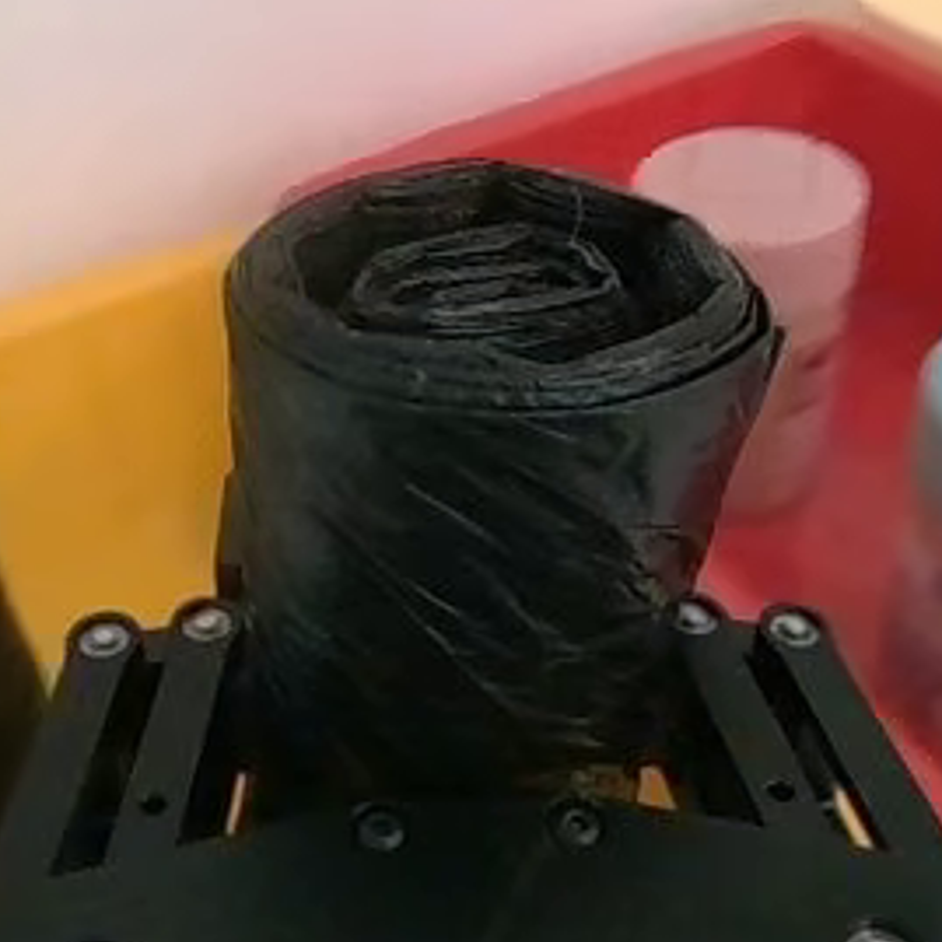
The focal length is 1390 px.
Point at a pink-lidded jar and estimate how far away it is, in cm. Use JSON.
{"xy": [782, 197], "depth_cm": 29.8}
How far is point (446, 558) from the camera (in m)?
0.123
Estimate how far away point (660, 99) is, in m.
0.380
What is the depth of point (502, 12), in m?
0.411
